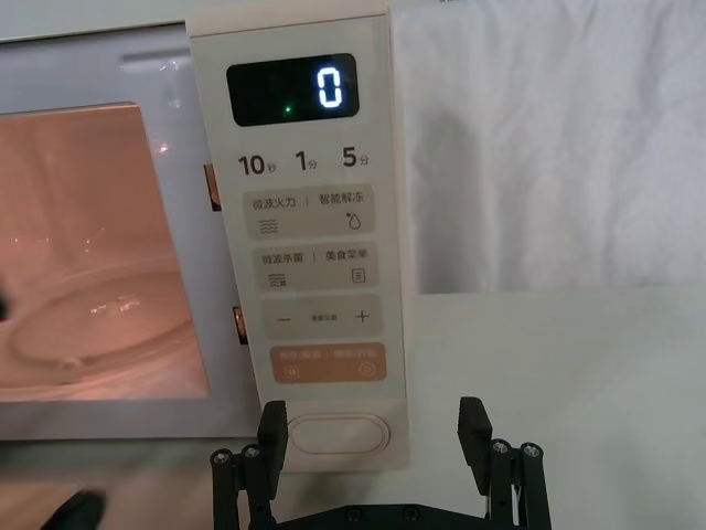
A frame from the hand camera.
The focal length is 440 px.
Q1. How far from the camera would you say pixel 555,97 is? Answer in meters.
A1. 0.474 meters

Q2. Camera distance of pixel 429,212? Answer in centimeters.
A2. 53.8 centimeters

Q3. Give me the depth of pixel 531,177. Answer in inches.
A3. 20.0 inches

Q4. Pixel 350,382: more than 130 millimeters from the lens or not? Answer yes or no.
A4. yes

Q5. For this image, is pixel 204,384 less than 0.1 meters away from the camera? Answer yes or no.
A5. no

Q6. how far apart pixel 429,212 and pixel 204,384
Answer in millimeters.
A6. 352 millimeters

